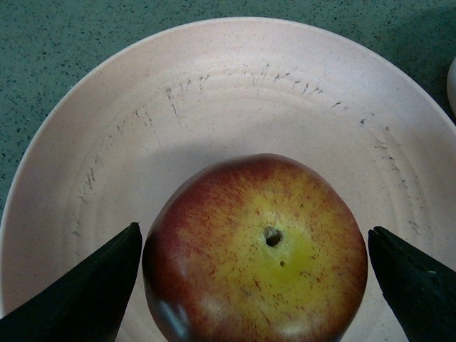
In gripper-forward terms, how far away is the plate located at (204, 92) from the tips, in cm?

10.0

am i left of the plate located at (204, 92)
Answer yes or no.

no

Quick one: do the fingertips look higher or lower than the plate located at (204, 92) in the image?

lower

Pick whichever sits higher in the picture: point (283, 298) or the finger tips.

the finger tips

